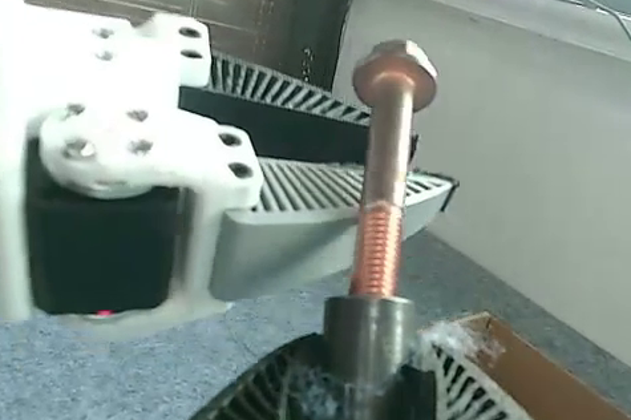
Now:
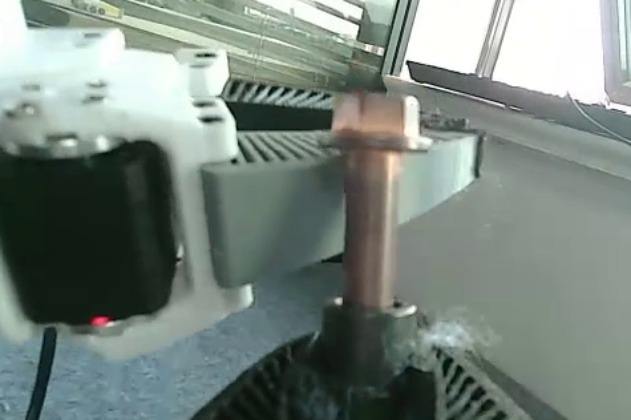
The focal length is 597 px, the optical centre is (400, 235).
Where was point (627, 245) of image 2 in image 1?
[604, 126]
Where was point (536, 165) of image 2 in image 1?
[510, 43]
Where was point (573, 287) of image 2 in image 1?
[546, 173]
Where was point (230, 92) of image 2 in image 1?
moved
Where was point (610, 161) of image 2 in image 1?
[589, 34]
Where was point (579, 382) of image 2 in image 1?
[551, 268]
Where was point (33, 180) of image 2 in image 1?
moved
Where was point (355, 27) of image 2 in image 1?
out of view
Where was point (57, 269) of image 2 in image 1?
on the gripper
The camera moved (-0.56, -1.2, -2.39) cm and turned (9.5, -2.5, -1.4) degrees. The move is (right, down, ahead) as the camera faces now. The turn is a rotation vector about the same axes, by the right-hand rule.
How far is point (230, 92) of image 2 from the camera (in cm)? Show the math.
Same point in image 1: it moved, so can't triangulate
Depth by eye ≈ 14.6 cm
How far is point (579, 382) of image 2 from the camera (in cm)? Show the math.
Same point in image 1: (551, 268)
Lens distortion: small
Without the rotation = (551, 268) rotated by (-9.5, 2.5, 1.4) degrees = (581, 374)
Parallax in y = 374 - 382 = -8 px, too small to triangulate
Depth by eye ≈ 57.7 cm
